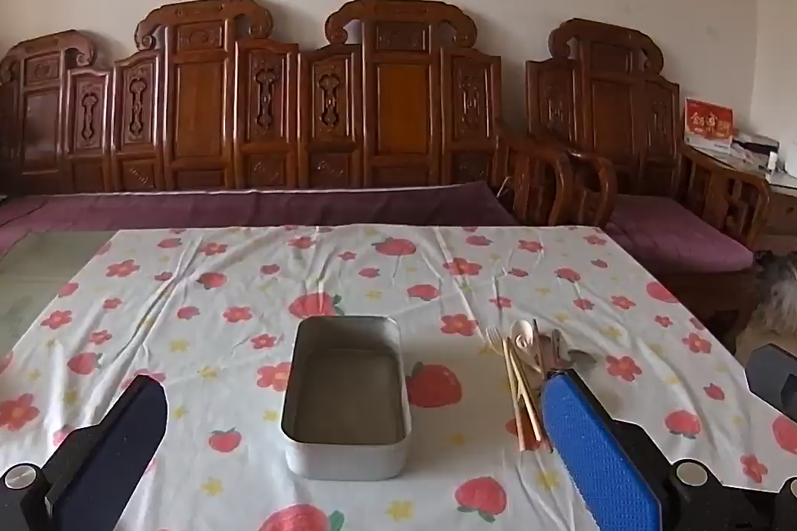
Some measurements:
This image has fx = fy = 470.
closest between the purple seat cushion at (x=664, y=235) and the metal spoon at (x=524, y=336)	the metal spoon
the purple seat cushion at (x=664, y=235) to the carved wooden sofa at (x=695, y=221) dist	304 millimetres
